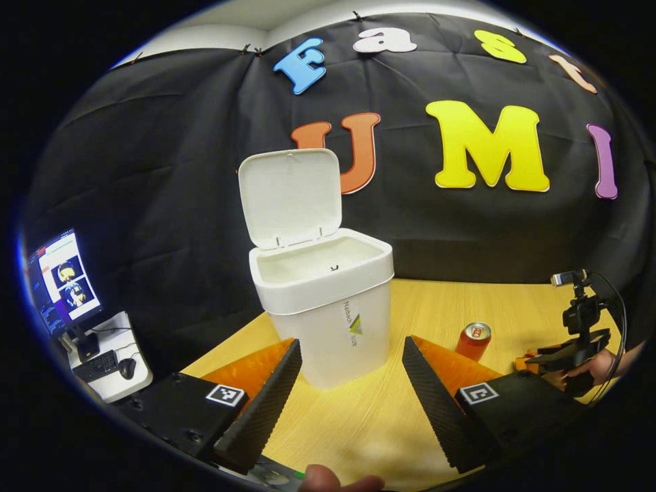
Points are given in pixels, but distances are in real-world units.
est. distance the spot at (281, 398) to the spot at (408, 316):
53.4 cm
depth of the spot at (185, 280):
72.3 cm
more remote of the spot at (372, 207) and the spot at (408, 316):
the spot at (372, 207)
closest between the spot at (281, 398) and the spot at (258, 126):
the spot at (281, 398)
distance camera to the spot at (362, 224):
69.3 cm
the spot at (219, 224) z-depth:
77.9 cm
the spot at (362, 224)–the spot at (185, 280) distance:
71.6 cm
